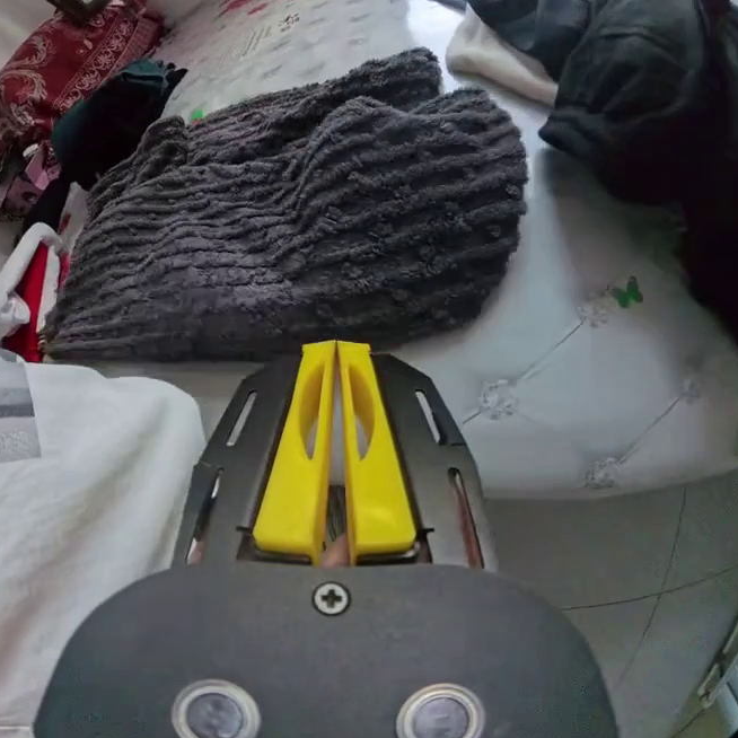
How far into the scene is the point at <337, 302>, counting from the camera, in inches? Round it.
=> 11 inches
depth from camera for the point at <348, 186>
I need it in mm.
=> 267 millimeters
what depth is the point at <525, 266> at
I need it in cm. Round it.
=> 28 centimeters
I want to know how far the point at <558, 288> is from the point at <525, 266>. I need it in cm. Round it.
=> 4 centimeters
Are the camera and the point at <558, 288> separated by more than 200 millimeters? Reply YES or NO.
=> YES
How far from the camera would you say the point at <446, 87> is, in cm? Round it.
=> 34 centimeters
